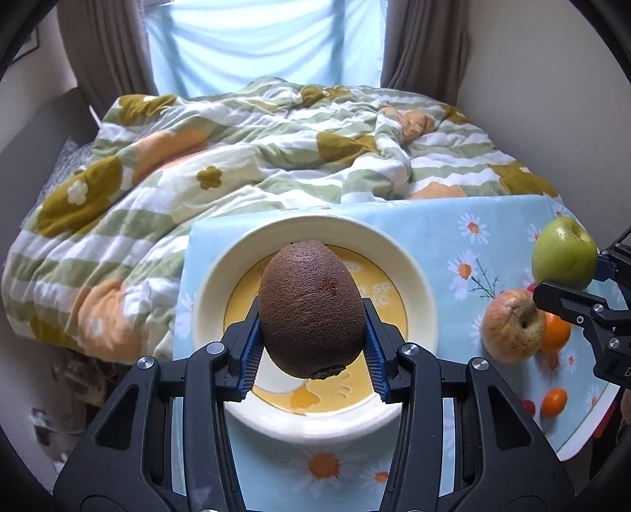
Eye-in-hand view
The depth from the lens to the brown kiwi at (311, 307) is 90 millimetres.
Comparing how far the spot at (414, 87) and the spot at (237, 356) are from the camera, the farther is the spot at (414, 87).
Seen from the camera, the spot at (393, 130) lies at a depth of 653 millimetres.
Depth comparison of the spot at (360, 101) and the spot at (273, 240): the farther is the spot at (360, 101).
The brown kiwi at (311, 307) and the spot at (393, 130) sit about 709 millimetres from each other.
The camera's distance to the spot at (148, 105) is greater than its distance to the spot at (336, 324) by 523 millimetres.
